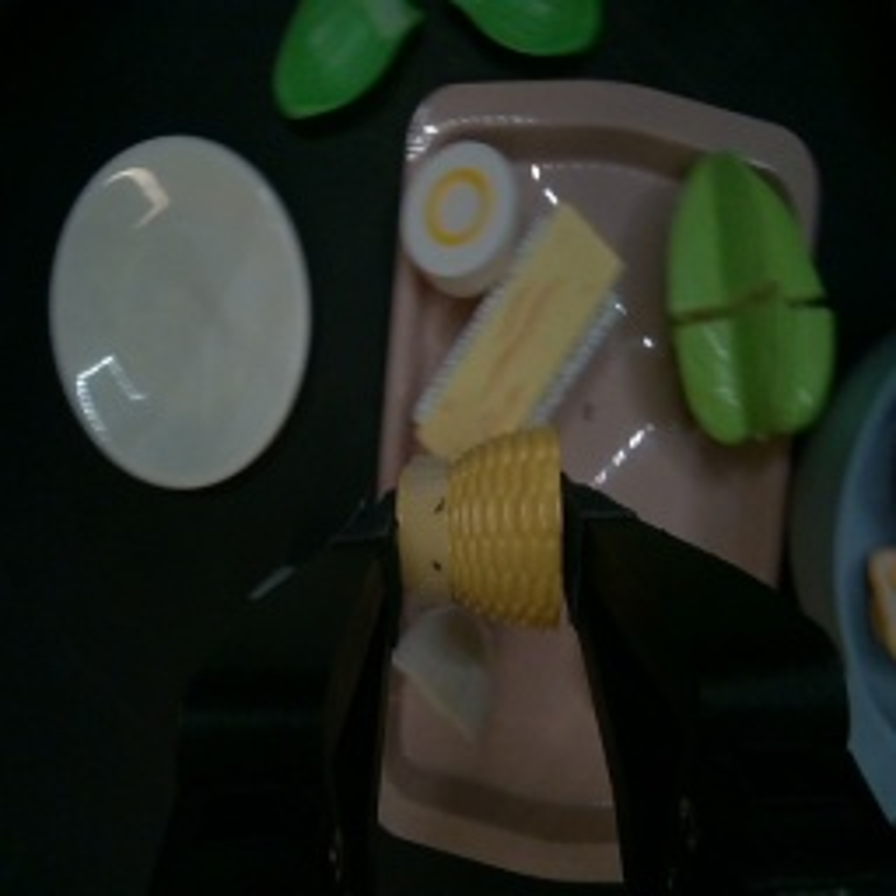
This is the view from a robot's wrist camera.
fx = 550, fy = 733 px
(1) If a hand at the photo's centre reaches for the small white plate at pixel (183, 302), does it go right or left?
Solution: left
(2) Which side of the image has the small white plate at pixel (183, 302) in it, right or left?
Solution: left
